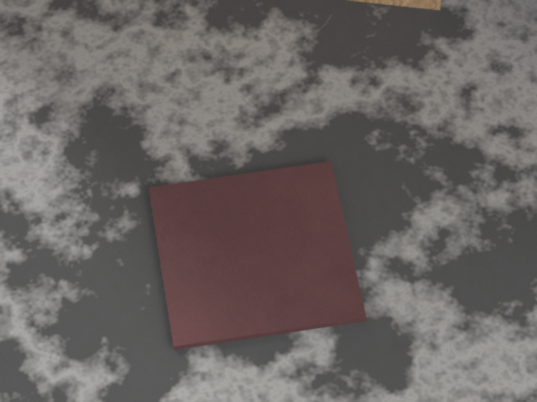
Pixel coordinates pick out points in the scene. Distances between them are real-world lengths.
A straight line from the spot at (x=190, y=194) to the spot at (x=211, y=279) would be 4.1 cm long.
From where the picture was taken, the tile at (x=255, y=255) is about 72.8 cm away.
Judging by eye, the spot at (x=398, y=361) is 70.4 cm from the camera.
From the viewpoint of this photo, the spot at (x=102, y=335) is 71.2 cm away.
